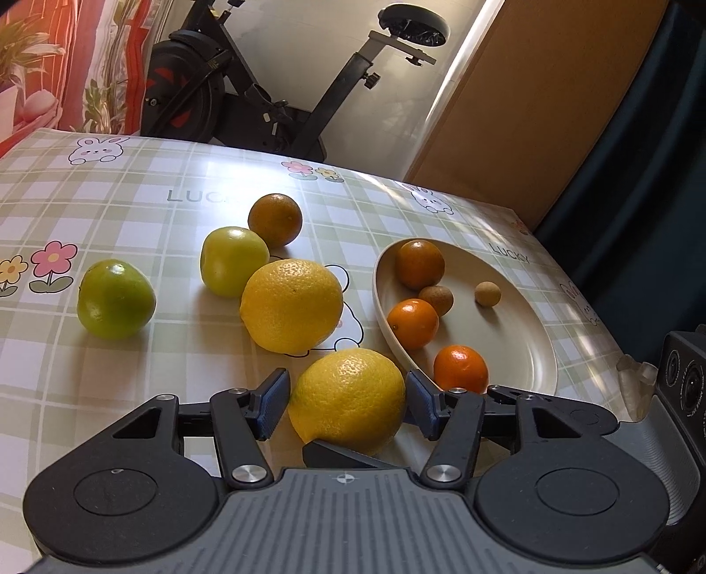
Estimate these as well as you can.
If the green checked cloth @ x=82, y=200 were picked up and set down at the yellow lemon @ x=292, y=300, it would have traveled across the image to the right.
Pushing the yellow lemon @ x=292, y=300 to the exercise bike @ x=189, y=104 moves it, in depth from the camera, farther
Along the camera's depth axis, the exercise bike @ x=189, y=104 relative to the green checked cloth @ x=82, y=200 is farther.
Toward the yellow lemon @ x=292, y=300, the green checked cloth @ x=82, y=200 must move in the image in this vertical direction: down.
In this shot, the vertical image direction of the green checked cloth @ x=82, y=200 with respect to the exercise bike @ x=189, y=104 is down.
